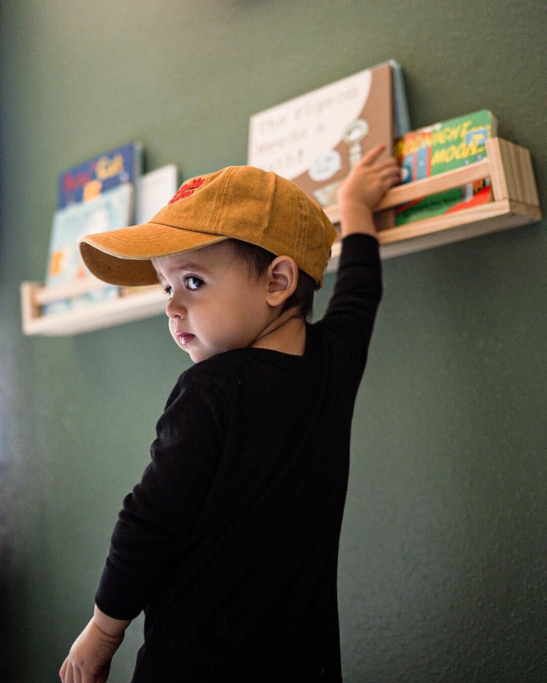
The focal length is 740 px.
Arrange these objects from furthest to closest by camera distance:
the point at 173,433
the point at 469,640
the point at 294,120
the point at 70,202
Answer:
1. the point at 70,202
2. the point at 294,120
3. the point at 469,640
4. the point at 173,433

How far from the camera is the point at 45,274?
7.04 ft

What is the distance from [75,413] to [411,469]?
1078 mm

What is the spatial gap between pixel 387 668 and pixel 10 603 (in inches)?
50.0

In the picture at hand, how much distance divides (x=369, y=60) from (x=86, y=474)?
129 centimetres

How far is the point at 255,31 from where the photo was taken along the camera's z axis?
1.68 meters

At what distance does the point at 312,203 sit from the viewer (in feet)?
3.49

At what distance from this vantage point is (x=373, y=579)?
55.8 inches

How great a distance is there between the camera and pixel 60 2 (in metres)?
2.19

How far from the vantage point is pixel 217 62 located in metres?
1.77

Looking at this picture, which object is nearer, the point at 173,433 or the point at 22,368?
the point at 173,433

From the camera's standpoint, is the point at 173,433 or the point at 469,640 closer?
the point at 173,433

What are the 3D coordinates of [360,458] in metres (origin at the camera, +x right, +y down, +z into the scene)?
(0.17, 0.23, 1.46)

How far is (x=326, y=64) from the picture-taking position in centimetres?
154

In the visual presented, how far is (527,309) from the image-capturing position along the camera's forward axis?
1.24 meters

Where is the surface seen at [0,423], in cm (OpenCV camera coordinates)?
(-84, 25, 229)

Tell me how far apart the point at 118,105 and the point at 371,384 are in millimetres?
1106

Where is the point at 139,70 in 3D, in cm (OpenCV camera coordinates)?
(-35, -72, 196)

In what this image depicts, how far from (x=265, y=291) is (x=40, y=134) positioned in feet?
5.04

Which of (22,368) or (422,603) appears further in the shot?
(22,368)

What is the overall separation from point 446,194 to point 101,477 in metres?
1.23

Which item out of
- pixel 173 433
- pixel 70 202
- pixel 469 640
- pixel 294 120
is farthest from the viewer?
pixel 70 202

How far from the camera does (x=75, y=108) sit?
7.00 ft
